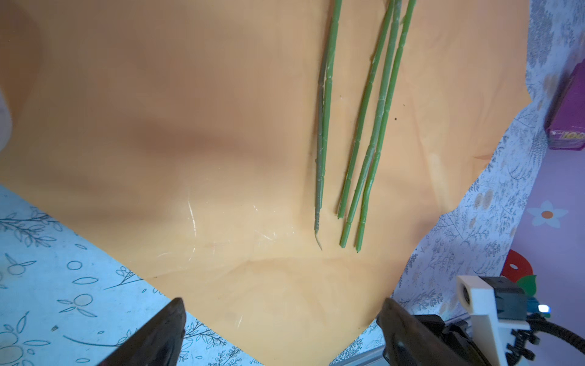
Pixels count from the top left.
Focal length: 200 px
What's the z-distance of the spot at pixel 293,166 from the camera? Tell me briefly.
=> Maybe 17.2 cm.
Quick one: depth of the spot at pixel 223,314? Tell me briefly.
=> About 17.2 cm.
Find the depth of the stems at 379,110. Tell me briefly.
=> Around 20.3 cm.
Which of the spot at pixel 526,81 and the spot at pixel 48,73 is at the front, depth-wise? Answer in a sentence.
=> Pretty sure it's the spot at pixel 48,73.
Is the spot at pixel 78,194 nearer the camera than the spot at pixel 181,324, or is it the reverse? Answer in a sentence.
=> The spot at pixel 181,324 is the nearer one.
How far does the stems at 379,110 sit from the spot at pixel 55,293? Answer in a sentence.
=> They're about 27.6 cm apart.
